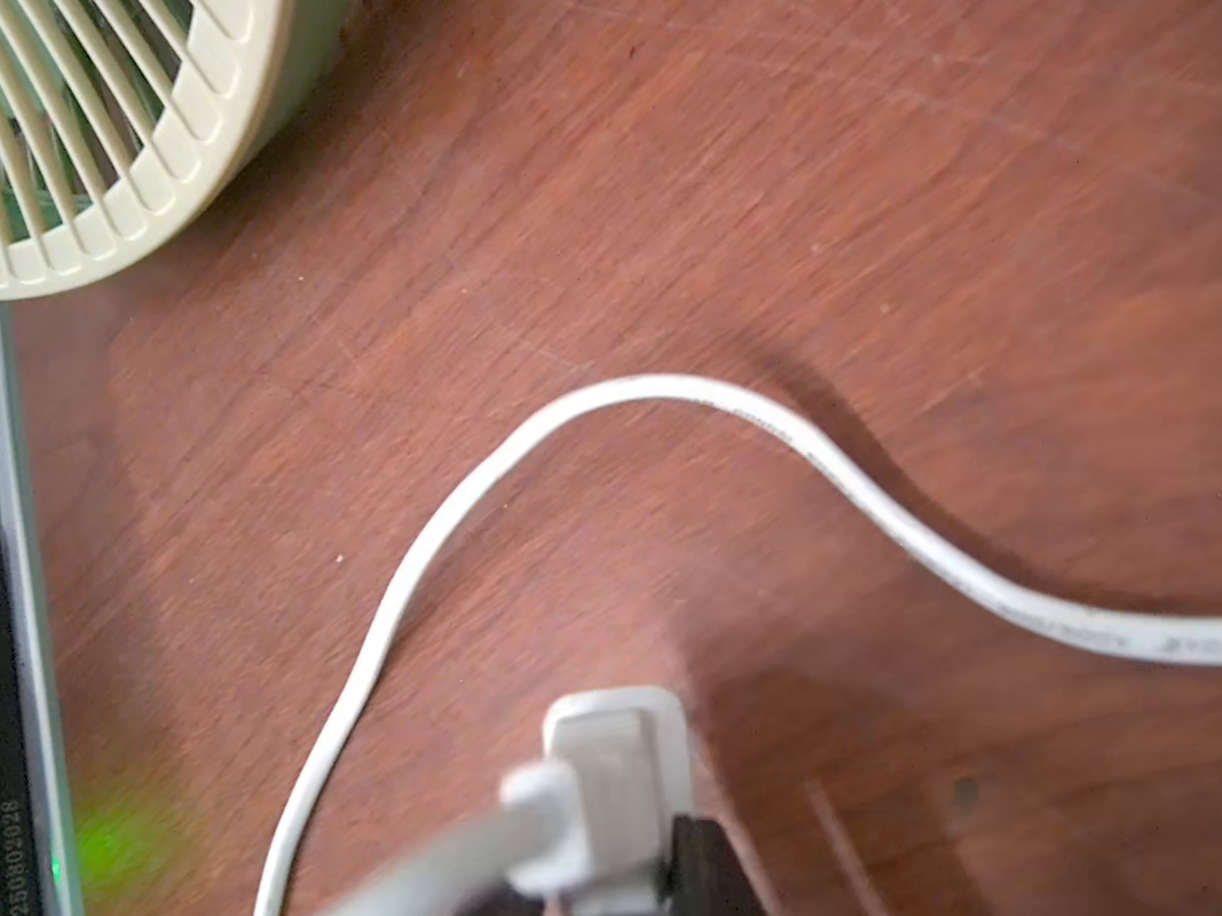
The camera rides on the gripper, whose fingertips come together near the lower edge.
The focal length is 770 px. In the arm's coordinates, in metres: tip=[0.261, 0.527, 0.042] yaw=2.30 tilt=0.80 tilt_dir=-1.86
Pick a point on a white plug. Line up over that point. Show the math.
White plug: pixel (615, 803)
Where the gripper would land: (629, 880)
Gap right in the image: about 0.004 m
Gap up in the image: about 0.011 m
Image right, in the arm's axes = (cos(yaw), sin(yaw)) = (cos(2.30), sin(2.30)) = (-0.666, 0.746)
Image up, in the arm's axes = (-sin(yaw), cos(yaw)) = (-0.746, -0.666)
Move = gap right * image right + gap up * image up = 0.004 * (-0.666, 0.746) + 0.011 * (-0.746, -0.666) = (-0.011, -0.004) m
Goal = tip + move = (0.261, 0.527) + (-0.011, -0.004) = (0.250, 0.523) m
Length of the move = sqrt((-0.011)^2 + (-0.004)^2) = 0.012 m
Lined up to begin with (within 0.02 m)? 0.012 < 0.02, so yes
